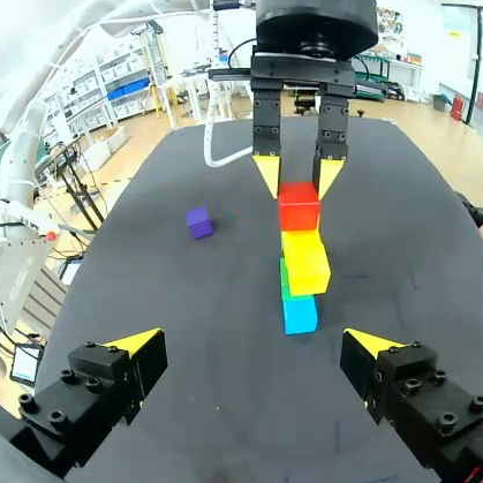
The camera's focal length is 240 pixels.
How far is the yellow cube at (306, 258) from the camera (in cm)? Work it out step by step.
Physical size ≈ 5.4 cm
Edge pixels: (302, 231), (312, 294)
Size in the image = √((312 − 302)² + (294 − 231)²) = 64 px
Depth = focal length × physical size ÷ size in the image = 240 × 5.4 ÷ 64 = 20.2 cm
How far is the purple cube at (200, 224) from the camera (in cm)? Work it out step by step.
Physical size ≈ 4.2 cm
Edge pixels: (194, 208), (204, 236)
Size in the image = √((204 − 194)² + (236 − 208)²) = 30 px
Depth = focal length × physical size ÷ size in the image = 240 × 4.2 ÷ 30 = 33.6 cm
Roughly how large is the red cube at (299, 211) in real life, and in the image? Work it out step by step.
Physical size ≈ 4.0 cm
Edge pixels: (299, 182), (299, 229)
Size in the image = 229 − 182 = 47 px
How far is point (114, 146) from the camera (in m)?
2.588
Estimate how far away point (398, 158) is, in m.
0.442
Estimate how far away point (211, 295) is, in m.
0.275
